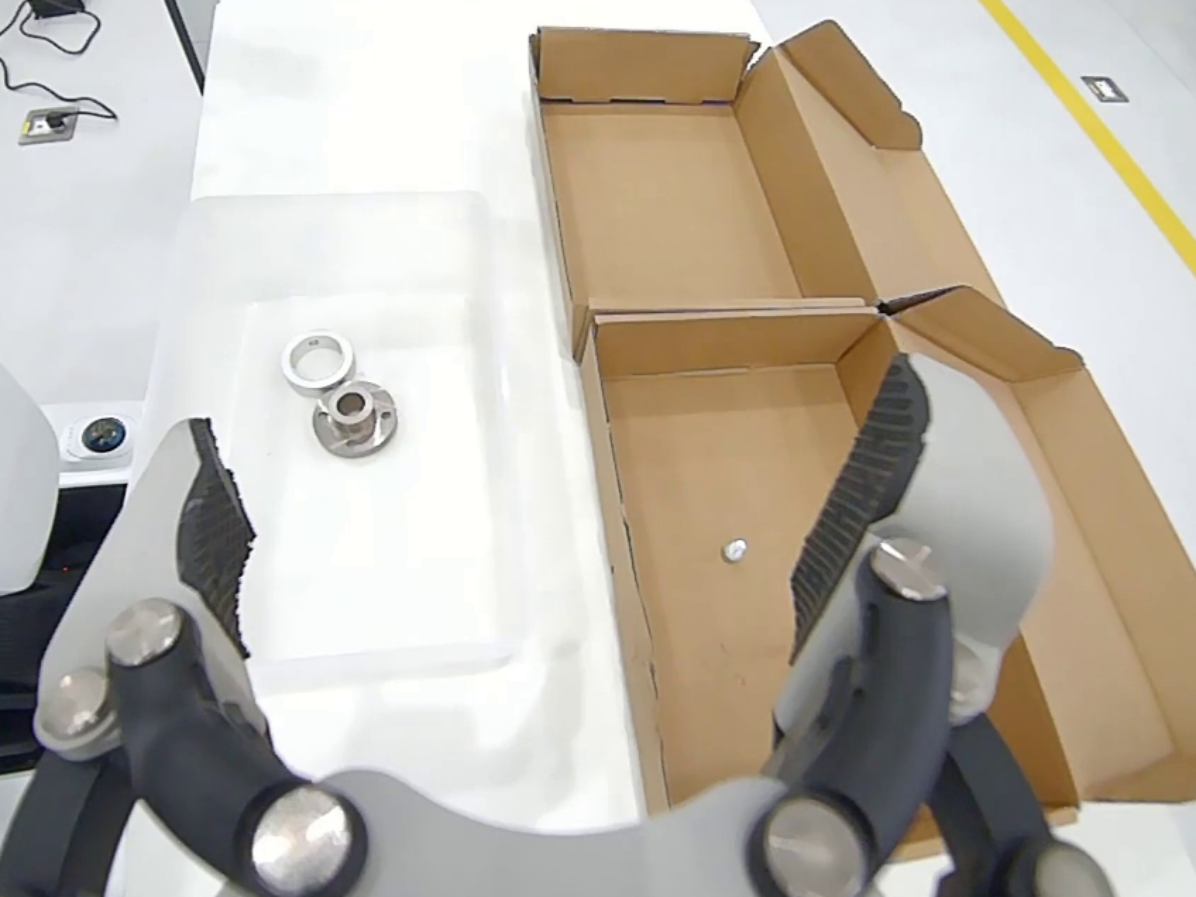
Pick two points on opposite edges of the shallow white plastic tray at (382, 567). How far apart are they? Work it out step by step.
Real size ≈ 30.5 cm
Edges: (302, 196), (342, 681)
Size in the image = √((342 - 302)² + (681 - 196)²) = 487 px
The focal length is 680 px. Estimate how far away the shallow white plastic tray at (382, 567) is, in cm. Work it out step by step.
Distance from the camera = focal length × real size / size in the image = 680 × 30.5 / 487 = 42.6 cm
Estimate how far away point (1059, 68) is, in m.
2.088
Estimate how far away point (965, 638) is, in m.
0.078
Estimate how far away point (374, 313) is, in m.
0.517
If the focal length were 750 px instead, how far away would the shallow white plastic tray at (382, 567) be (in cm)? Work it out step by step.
Distance from the camera = focal length × real size / size in the image = 750 × 30.5 / 487 = 47.0 cm
